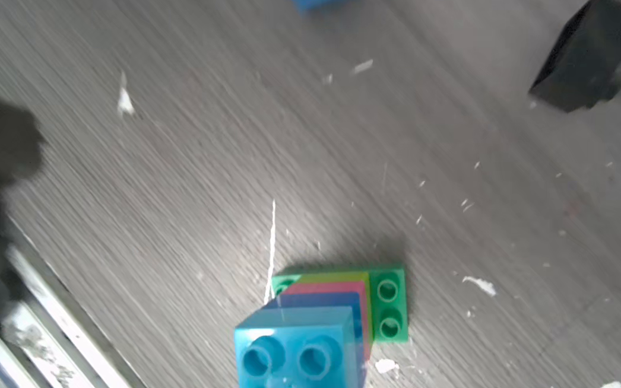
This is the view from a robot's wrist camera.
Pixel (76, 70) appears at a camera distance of 23.1 cm.
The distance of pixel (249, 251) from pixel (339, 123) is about 7.6 cm.
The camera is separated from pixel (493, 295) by 17.8 cm.
